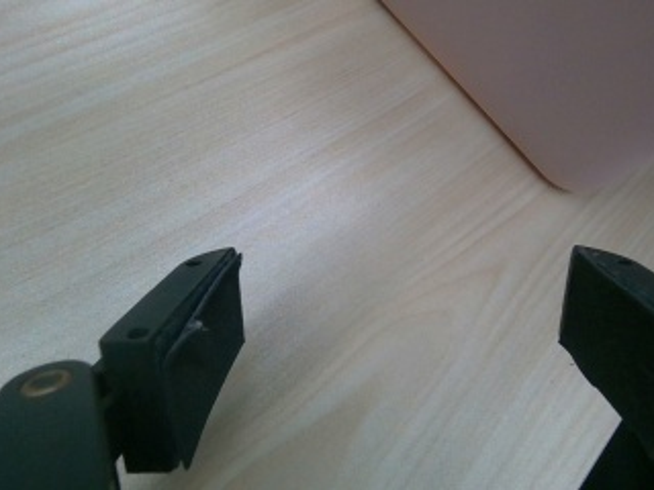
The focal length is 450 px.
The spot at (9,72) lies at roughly 15.8 cm from the camera.
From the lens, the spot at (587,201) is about 20.3 cm away.
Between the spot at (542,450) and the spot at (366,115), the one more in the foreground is the spot at (542,450).
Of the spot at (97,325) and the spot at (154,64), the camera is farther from the spot at (154,64).
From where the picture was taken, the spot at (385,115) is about 19.1 cm away.
